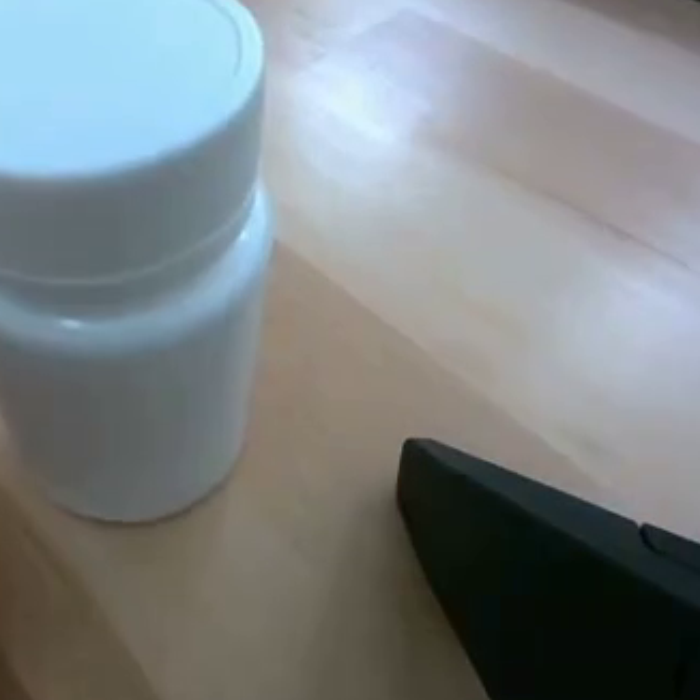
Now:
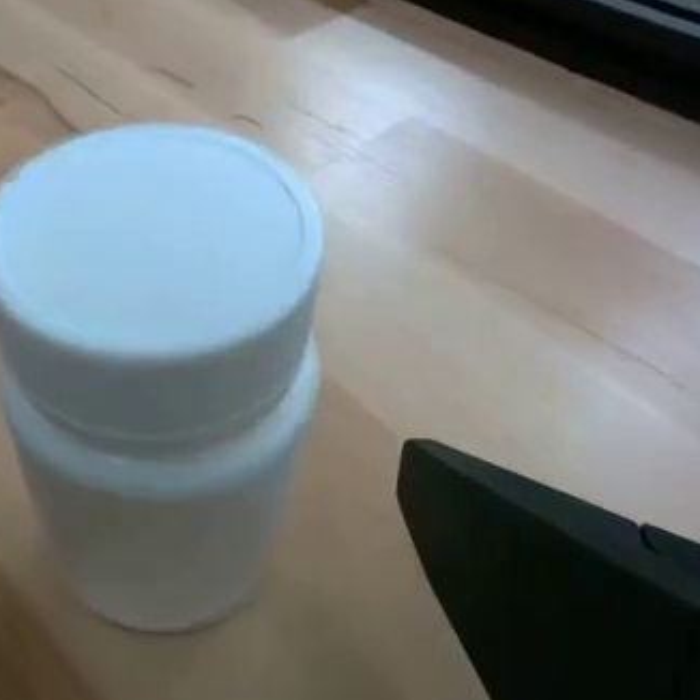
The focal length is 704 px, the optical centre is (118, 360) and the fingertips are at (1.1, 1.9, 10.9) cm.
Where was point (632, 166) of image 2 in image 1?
[644, 52]
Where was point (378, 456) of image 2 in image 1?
[369, 344]
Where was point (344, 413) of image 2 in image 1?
[332, 303]
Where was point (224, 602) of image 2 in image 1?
[197, 487]
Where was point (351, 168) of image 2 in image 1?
[341, 64]
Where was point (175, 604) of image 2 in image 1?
[146, 492]
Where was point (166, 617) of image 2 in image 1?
[141, 509]
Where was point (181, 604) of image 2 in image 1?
[153, 492]
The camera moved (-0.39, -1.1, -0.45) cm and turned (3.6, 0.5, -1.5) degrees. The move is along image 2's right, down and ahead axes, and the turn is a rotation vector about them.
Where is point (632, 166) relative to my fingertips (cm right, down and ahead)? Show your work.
Same point in image 1: (644, 52)
Lens distortion: small
Corrected for the turn = (644, 52) rotated by (-3.6, -0.5, 1.5) degrees = (629, 118)
Disparity in y = 118 - 166 = -48 px
Pixels from centre = 118 - 360 = -242 px
Depth = (focal length × move down - pixels from centre × move ahead) / disparity = (704 × (-1.1) - (-242) × (-0.45)) / (-48) = (-774.4 - 108.9) / (-48) = -883.3 / (-48) = 18.4 cm
Right of the camera ≈ 13.7 cm
Down from the camera ≈ -5.2 cm
From the fingertips = (right, down, depth) - fingertips = (13.7, -5.2, 18.4) - (1.1, 1.9, 10.9) = (12.6, -7.1, 7.5) cm
Would the fingertips close on that exact spot? no
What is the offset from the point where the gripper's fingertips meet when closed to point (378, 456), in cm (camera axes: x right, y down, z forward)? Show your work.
Same point in image 1: (369, 344)
Lens distortion: small
Corrected for the turn = (369, 344) rotated by (-3.6, -0.5, 1.5) degrees = (362, 395)
Disparity in y = 395 - 456 = -61 px
Pixels from centre = 395 - 360 = 35 px
Depth = (focal length × move down - pixels from centre × move ahead) / disparity = (704 × (-1.1) - 35 × (-0.45)) / (-61) = (-774.4 - (-15.75)) / (-61) = -758.65 / (-61) = 12.4 cm
Right of the camera = (x - centre x) × depth / focal length = (378 - 118) × 12.4 / 704 = 4.6 cm
Down from the camera = (y - centre y) × depth / focal length = (456 - 360) × 12.4 / 704 = 1.7 cm
From the fingertips = (right, down, depth) - fingertips = (4.6, 1.7, 12.4) - (1.1, 1.9, 10.9) = (3.5, -0.2, 1.5) cm
Would the fingertips close on that exact spot? maybe
